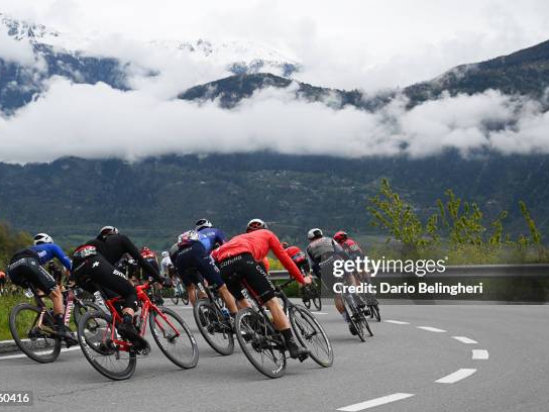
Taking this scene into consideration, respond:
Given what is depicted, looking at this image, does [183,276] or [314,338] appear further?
[183,276]

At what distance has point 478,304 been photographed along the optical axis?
68.2 feet

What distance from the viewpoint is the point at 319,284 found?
2345cm

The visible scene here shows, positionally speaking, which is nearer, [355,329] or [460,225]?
[355,329]

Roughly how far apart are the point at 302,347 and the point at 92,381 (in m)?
2.21

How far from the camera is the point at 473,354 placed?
10.5m

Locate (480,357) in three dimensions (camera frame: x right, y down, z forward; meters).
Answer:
(2.48, 1.82, 10.23)

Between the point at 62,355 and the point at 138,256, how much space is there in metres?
2.40

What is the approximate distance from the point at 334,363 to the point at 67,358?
3431 mm

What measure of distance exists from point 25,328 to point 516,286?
44.9 feet

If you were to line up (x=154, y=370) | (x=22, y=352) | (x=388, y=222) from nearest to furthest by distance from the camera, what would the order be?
(x=154, y=370) < (x=22, y=352) < (x=388, y=222)

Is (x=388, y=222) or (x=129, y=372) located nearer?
(x=129, y=372)

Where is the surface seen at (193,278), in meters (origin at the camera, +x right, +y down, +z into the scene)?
(-1.18, 1.05, 12.32)

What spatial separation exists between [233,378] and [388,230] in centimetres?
3775

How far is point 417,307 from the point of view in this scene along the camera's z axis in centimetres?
2024

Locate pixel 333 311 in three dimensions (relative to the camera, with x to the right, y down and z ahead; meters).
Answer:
(1.38, 2.47, 19.89)

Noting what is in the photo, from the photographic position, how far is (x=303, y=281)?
907 centimetres

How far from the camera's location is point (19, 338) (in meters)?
10.2

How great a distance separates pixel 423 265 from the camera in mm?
24187

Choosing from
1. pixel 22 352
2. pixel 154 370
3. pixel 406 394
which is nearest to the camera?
pixel 406 394

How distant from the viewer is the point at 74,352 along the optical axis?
37.3ft

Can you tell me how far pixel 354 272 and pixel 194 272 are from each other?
341 centimetres

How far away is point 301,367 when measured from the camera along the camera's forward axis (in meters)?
9.47
